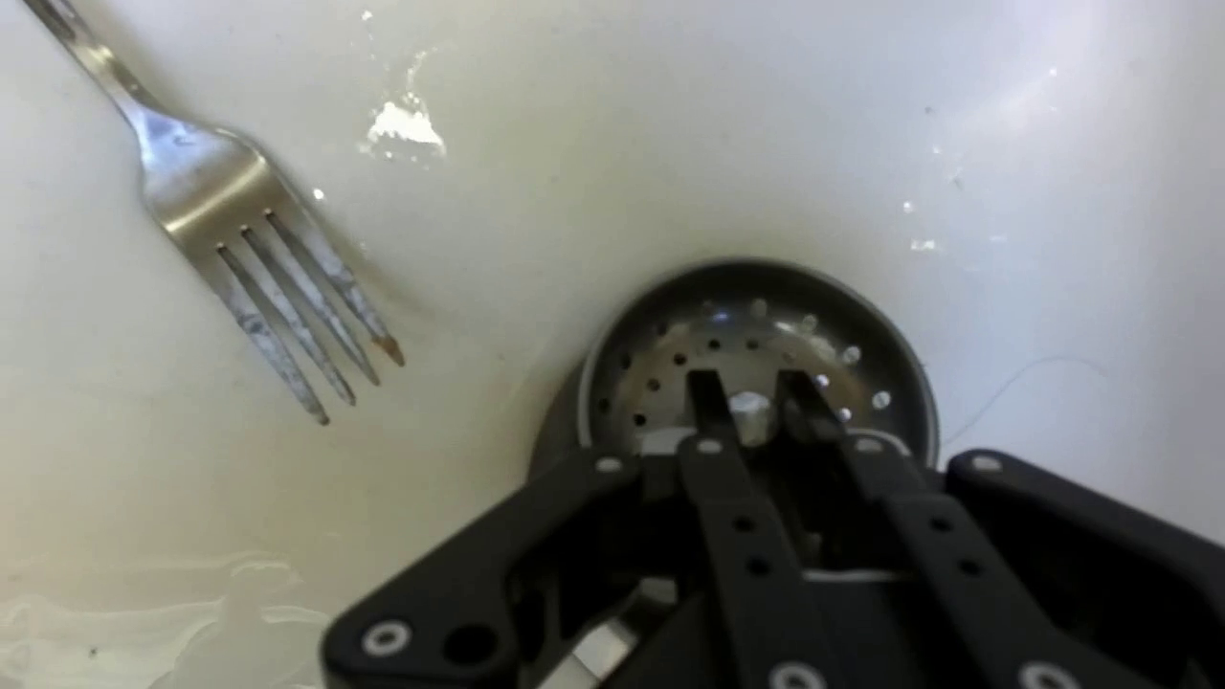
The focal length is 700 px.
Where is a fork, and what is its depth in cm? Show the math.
Location: (227, 209)
Opposite edges: (161, 224), (257, 148)
Apparent size = √((257 - 161)² + (224 - 148)²) = 122 px
Real size ≈ 2.6 cm
Depth = focal length · real size / apparent size = 700 · 2.6 / 122 = 14.9 cm
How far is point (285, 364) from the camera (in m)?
0.160
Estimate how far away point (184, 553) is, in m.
0.153
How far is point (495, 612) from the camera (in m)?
0.088
